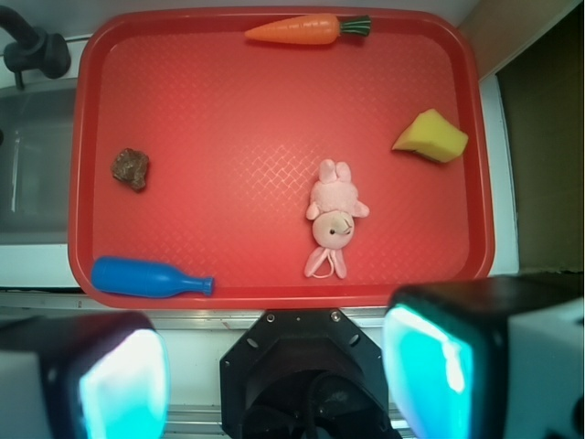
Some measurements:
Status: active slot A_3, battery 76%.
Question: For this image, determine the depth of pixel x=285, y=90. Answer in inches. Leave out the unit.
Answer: 12.2

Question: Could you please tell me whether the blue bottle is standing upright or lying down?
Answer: Lying on its side.

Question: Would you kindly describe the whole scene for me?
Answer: A red tray with a textured surface lies beside a grey sink with a dark faucet, and a cardboard-like brown surface is on the right. Spread out on the tray are an orange carrot, a yellow angular piece, a brown rock-like lump, a pink plush bunny and a blue bottle. Dark gripper parts with glowing cyan areas reach in from the bottom of the view.

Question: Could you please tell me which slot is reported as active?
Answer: The active slot is A_3.

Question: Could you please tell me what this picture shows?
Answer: It is a view from above of a red tray holding several small items, including a carrot, a pink plush bunny and a blue bottle, with parts of a gripper at the bottom edge.

